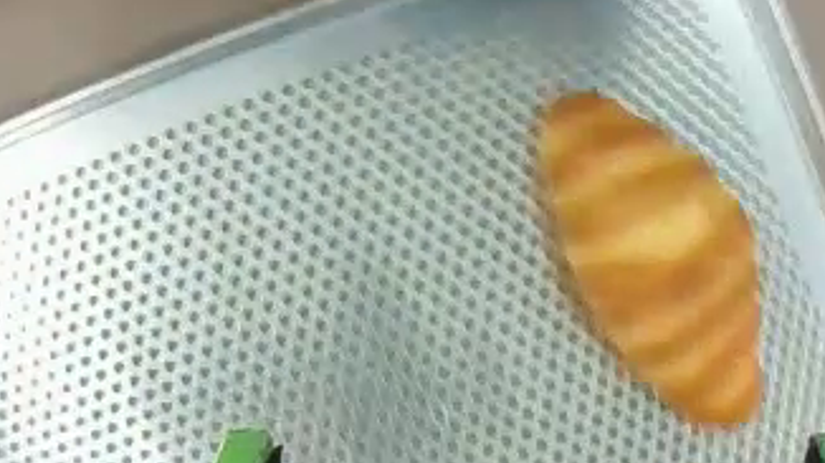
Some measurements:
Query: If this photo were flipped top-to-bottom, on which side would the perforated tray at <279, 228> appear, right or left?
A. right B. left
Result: B. left
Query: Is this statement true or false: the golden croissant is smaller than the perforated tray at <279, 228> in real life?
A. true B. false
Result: A. true
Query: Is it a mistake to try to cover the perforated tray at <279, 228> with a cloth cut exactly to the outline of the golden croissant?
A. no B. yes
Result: B. yes
